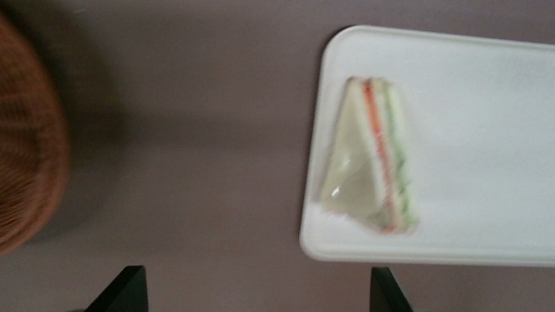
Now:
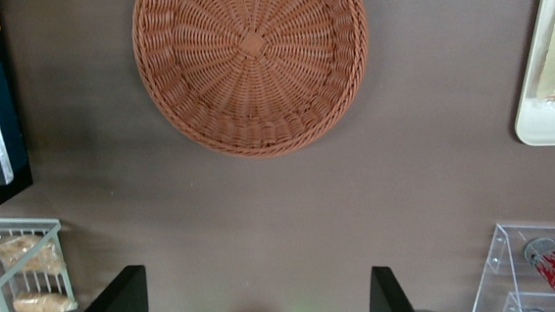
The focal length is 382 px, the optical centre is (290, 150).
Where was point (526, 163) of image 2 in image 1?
[320, 273]
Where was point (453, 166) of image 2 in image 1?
[232, 272]
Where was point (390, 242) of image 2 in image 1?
out of view
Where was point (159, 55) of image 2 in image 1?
out of view
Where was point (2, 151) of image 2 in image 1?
out of view
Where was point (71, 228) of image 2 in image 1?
out of view
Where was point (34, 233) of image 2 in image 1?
out of view
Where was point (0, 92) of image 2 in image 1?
out of view
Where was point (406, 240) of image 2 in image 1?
out of view
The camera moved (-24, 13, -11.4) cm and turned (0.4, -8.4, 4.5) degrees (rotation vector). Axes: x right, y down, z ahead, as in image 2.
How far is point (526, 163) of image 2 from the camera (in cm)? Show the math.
Match in image 1: (320, 273)
Lens distortion: small
With the camera's turn undone = (320, 273) rotated by (-0.4, 8.4, -4.5) degrees = (388, 274)
Parallax in x = 388 - 526 = -138 px
Pixels from centre = 388 - 290 = 98 px
Depth = (focal length * move right - pixels from centre * move ahead) / parallax = (382 * (-24) - 98 * (-11.4)) / (-138) = (-9168 - (-1117.2)) / (-138) = -8050.8 / (-138) = 58.3 cm
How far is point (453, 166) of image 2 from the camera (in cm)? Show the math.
Match in image 1: (232, 272)
Lens distortion: small
With the camera's turn undone = (232, 272) rotated by (-0.4, 8.4, -4.5) degrees = (298, 276)
Parallax in x = 298 - 453 = -155 px
Pixels from centre = 298 - 290 = 8 px
Depth = (focal length * move right - pixels from centre * move ahead) / parallax = (382 * (-24) - 8 * (-11.4)) / (-155) = (-9168 - (-91.2)) / (-155) = -9076.8 / (-155) = 58.6 cm
